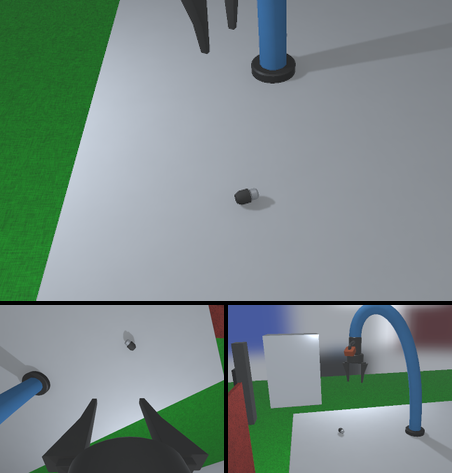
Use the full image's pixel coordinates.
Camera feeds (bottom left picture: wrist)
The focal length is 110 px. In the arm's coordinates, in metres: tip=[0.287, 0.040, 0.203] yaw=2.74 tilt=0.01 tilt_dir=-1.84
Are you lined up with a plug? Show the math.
Plug: at (130, 345)
Going straight down, the gripper lands at: (114, 363)
Offset right in the image ~ 0.050 m
Offset up in the image ~ 0.061 m
Image right, in the arm's axes = (cos(yaw), sin(yaw)) = (cos(2.74), sin(2.74)) = (-0.920, 0.391)
Image up, in the arm's axes = (-sin(yaw), cos(yaw)) = (-0.391, -0.920)
Move = offset right * image right + offset up * image up = 0.050 * (-0.920, 0.391) + 0.061 * (-0.391, -0.920) = (-0.070, -0.037) m
Goal = tip + move = (0.287, 0.040) + (-0.070, -0.037) = (0.217, 0.003) m
Distance to move = sqrt((-0.070)**2 + (-0.037)**2) = 0.079 m
Lined up (within 0.02 m)? 0.079 >= 0.02, so no
